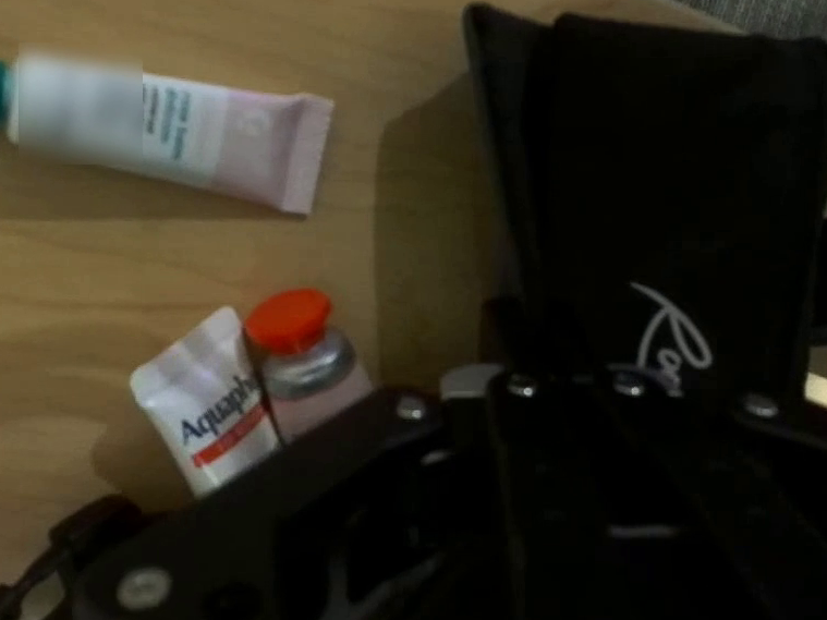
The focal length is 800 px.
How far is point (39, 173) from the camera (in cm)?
14.8
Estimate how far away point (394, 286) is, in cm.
18.1
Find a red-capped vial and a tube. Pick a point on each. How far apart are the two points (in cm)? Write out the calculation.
Red-capped vial: at (309, 363), depth ≈ 16.2 cm
Tube: at (180, 130), depth ≈ 14.6 cm
Offset across the image ≈ 4.9 cm
Depth offset = 16.2 - 14.6 = 1.6 cm
Straight-line distance = sqrt(offset across the image^2 + depth offset^2) = sqrt(4.9^2 + 1.6^2) = 5.2 cm
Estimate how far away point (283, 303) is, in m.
0.167
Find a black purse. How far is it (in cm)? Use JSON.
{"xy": [680, 144], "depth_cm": 16.5}
